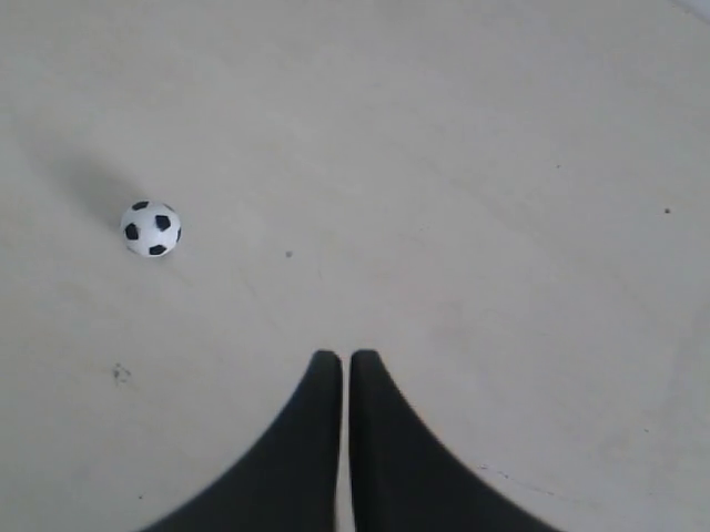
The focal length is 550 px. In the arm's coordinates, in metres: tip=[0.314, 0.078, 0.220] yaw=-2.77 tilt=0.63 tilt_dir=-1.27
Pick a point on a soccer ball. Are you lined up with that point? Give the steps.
Soccer ball: at (151, 227)
Where the gripper would land, going straight down: (325, 392)
Error right in the picture ≈ -0.106 m
Error up in the picture ≈ 0.093 m
Picture right, in the arm's axes = (cos(yaw), sin(yaw)) = (cos(-2.77), sin(-2.77)) = (-0.932, -0.363)
Picture up, in the arm's axes = (-sin(yaw), cos(yaw)) = (0.363, -0.932)
Move = error right × picture right + error up × picture up = -0.106 × (-0.932, -0.363) + 0.093 × (0.363, -0.932) = (0.133, -0.048) m
Goal = tip + move = (0.314, 0.078) + (0.133, -0.048) = (0.447, 0.030) m
Length of the move = √(0.133² + (-0.048)²) = 0.141 m
Lined up (within 0.02 m)? 0.141 ≥ 0.02, so no
